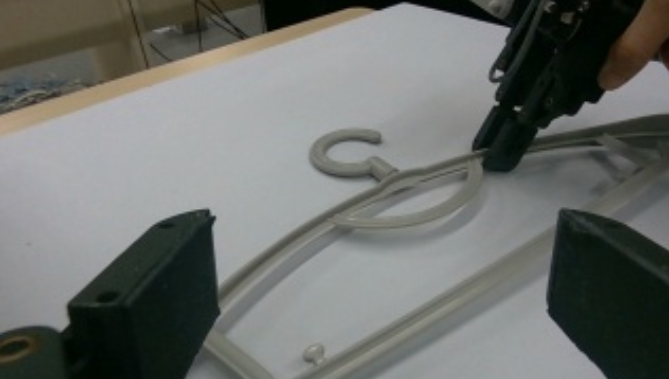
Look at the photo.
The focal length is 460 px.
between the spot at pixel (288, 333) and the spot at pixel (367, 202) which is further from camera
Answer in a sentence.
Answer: In terms of distance to the camera, between the spot at pixel (288, 333) and the spot at pixel (367, 202) the larger belongs to the spot at pixel (367, 202).
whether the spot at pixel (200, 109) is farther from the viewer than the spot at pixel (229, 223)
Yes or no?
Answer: Yes.
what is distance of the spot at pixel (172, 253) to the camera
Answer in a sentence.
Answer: From where the picture was taken, the spot at pixel (172, 253) is about 3 inches away.
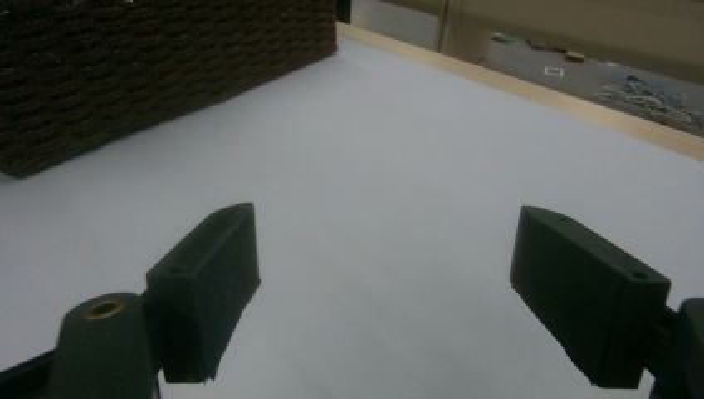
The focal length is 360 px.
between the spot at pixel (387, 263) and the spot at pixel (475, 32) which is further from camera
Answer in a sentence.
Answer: In terms of distance to the camera, between the spot at pixel (387, 263) and the spot at pixel (475, 32) the larger belongs to the spot at pixel (475, 32).
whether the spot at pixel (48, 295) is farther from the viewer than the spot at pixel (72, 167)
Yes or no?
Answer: No.
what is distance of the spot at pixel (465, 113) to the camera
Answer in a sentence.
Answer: From where the picture was taken, the spot at pixel (465, 113) is about 15 inches away.
